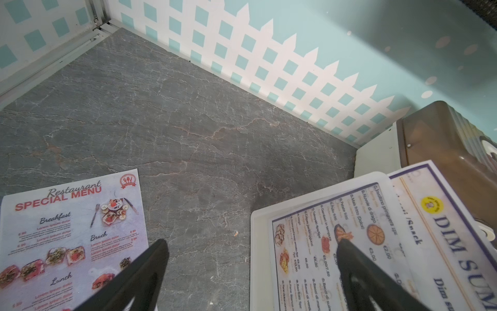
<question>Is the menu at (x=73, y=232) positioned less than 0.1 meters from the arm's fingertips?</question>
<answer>no</answer>
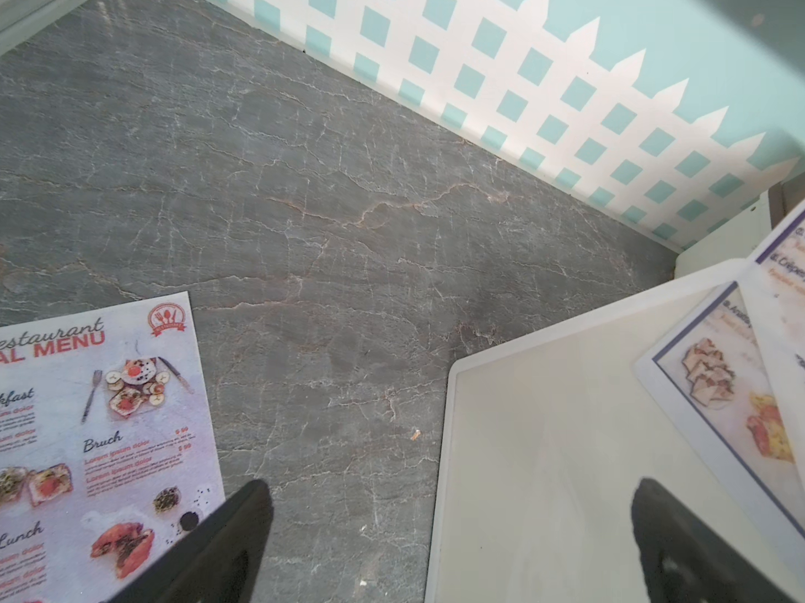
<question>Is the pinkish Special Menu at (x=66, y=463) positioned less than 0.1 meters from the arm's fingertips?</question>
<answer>no</answer>
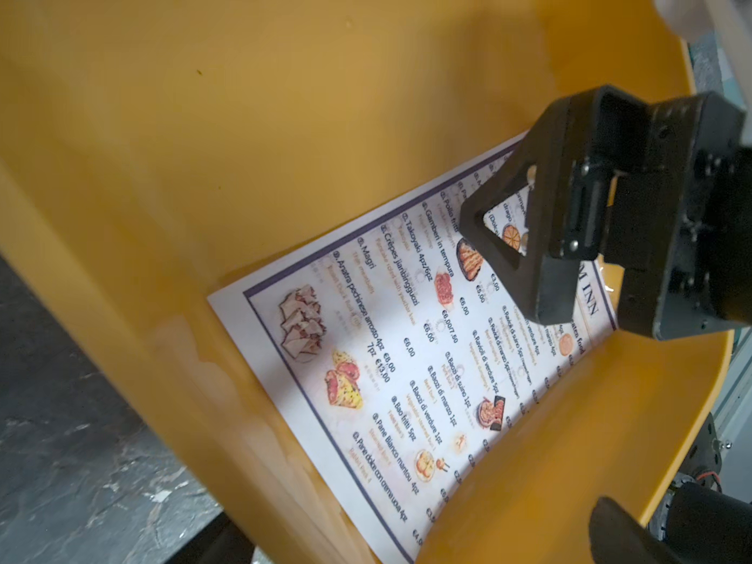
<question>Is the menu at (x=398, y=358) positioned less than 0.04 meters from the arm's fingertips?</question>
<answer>no</answer>
